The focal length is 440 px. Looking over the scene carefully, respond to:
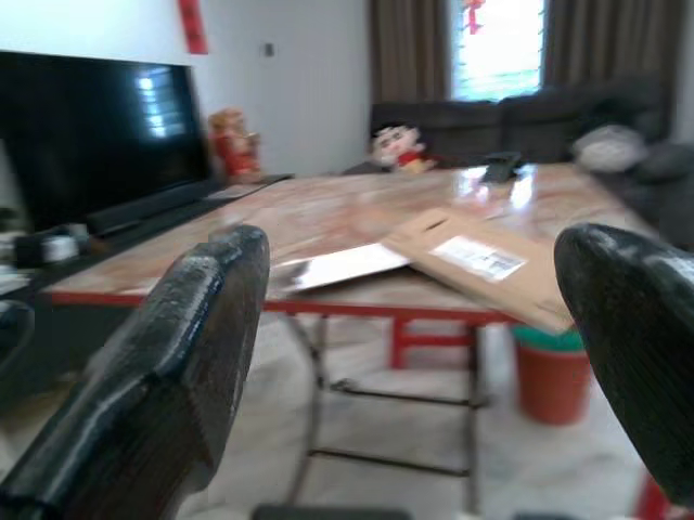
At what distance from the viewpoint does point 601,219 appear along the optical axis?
68.6cm

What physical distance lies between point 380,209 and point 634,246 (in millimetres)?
807

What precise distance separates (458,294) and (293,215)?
0.508m

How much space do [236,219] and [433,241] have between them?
521 mm

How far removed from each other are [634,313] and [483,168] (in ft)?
3.871

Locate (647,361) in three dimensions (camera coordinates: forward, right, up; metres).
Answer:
(0.069, 0.048, -0.017)

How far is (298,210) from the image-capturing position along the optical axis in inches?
37.66

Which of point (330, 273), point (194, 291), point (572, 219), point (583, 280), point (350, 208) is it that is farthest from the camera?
point (350, 208)

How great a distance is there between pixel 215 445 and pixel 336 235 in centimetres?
68.0

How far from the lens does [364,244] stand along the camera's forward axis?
68.8 centimetres

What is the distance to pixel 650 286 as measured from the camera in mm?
67

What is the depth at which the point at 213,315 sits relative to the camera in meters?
0.066

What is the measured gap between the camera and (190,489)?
6.8 cm

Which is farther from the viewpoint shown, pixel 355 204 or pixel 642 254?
pixel 355 204

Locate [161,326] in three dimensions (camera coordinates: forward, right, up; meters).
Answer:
(0.060, -0.025, -0.010)

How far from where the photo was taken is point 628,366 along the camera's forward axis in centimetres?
7.5

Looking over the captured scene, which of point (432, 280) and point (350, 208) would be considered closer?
point (432, 280)

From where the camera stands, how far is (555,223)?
2.261 ft

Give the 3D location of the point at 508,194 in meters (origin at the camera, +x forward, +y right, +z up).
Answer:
(0.895, 0.330, 0.122)

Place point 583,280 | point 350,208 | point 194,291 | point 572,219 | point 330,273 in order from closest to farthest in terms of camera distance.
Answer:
point 194,291 → point 583,280 → point 330,273 → point 572,219 → point 350,208

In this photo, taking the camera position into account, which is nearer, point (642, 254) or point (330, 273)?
point (642, 254)

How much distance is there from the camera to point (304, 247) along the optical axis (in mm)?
701
